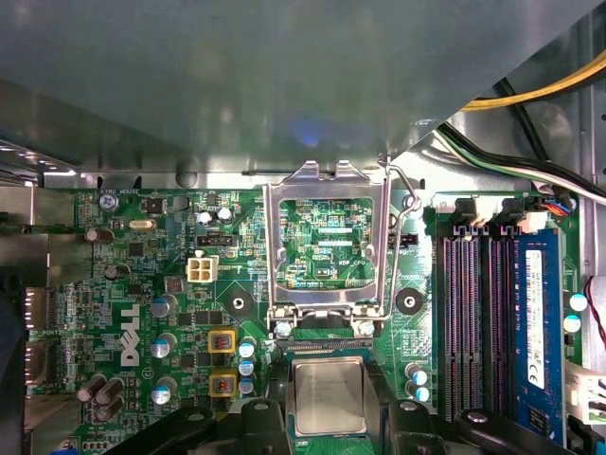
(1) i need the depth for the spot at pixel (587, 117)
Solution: 7.1 in
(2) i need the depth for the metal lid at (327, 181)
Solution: 5.5 in
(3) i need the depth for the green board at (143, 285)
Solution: 6.3 in
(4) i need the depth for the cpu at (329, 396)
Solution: 6.1 in
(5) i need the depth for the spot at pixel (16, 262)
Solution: 5.0 in
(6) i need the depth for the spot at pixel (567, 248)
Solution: 6.7 in
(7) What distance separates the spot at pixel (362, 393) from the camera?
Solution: 5.9 in
